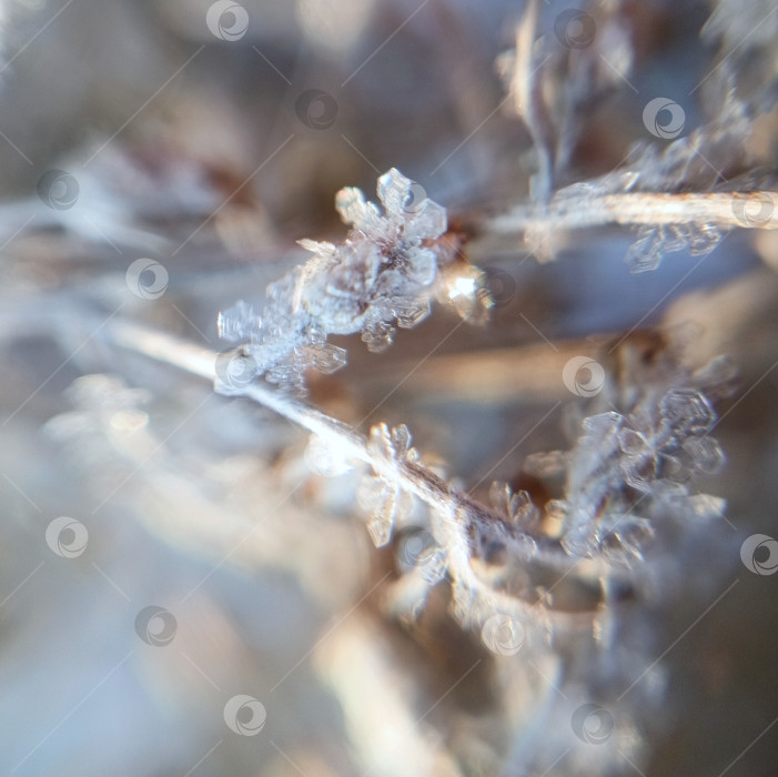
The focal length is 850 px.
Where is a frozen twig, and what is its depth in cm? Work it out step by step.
Pixel: (395, 472)
Opposite edges: (119, 322), (588, 615)
Span in pixels = √((588 - 119)² + (615 - 322)²) = 553 px
Real span ≈ 1.3 cm
Distance from the camera = focal length × real span / span in pixels = 850 × 1.3 / 553 = 2.0 cm
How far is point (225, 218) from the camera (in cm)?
2.1
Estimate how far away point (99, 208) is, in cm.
2.1
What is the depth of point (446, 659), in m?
0.023
